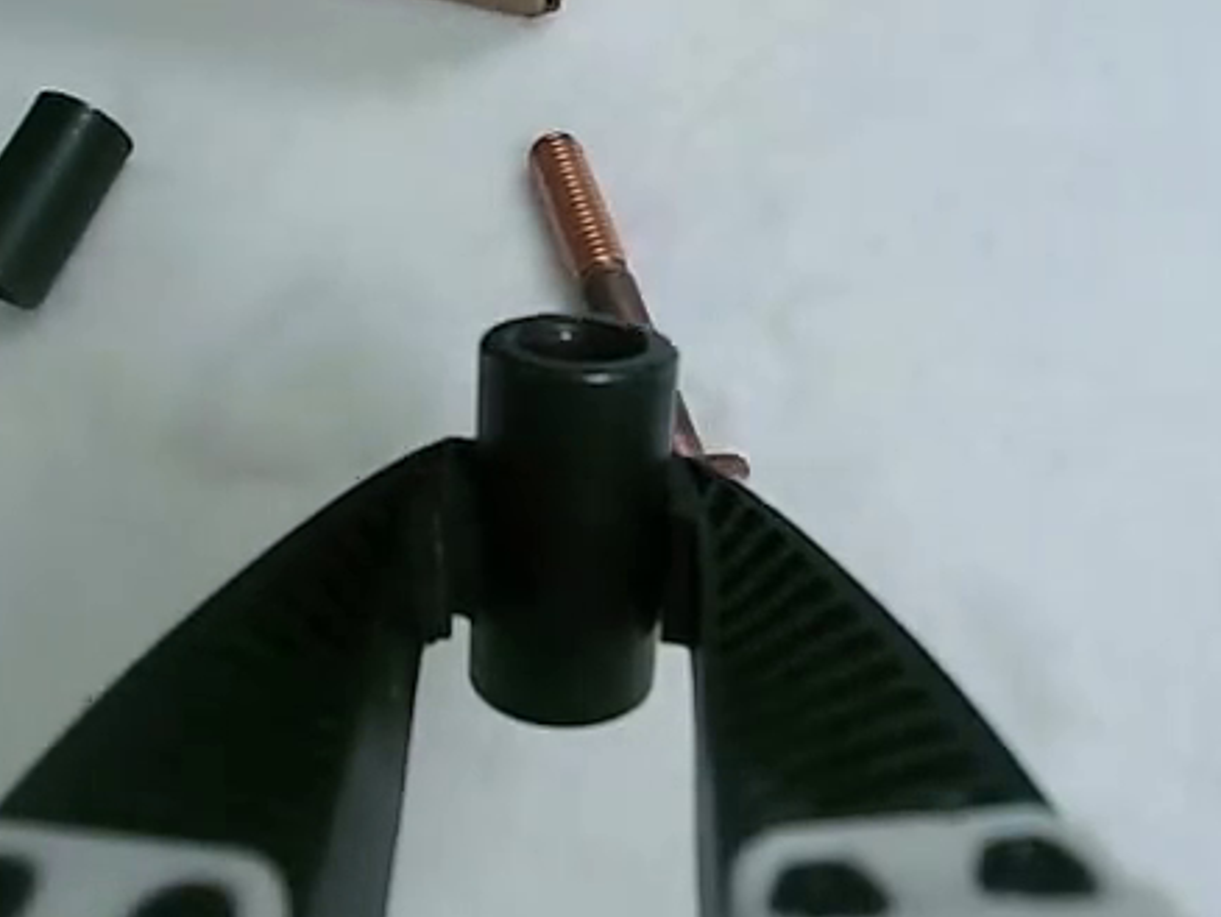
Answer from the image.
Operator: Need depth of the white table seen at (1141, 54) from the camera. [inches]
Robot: 9 inches
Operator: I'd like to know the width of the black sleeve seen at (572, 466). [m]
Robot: 0.02 metres
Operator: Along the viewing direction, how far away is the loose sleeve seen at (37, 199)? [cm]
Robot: 21 centimetres
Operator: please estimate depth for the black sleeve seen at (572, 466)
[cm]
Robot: 12 centimetres
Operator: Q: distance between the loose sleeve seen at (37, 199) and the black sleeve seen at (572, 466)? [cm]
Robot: 13 centimetres
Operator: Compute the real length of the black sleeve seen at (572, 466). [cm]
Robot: 4 centimetres
